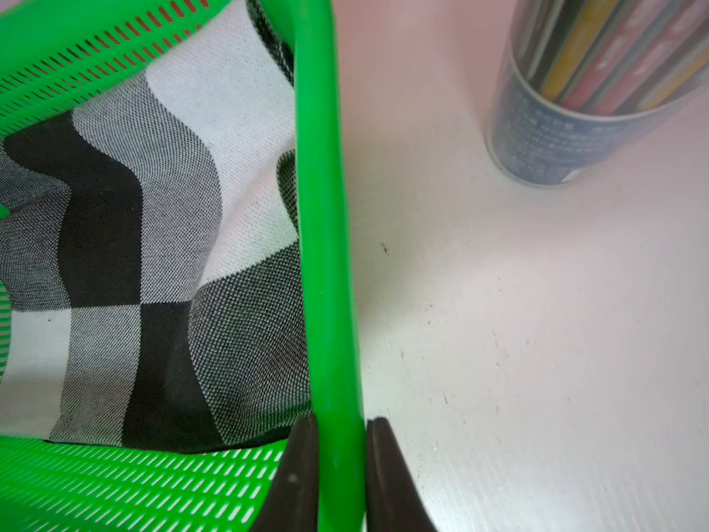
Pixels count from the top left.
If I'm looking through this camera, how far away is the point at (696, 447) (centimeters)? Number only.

14.1

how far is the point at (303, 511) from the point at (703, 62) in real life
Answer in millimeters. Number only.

139

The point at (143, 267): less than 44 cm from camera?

yes

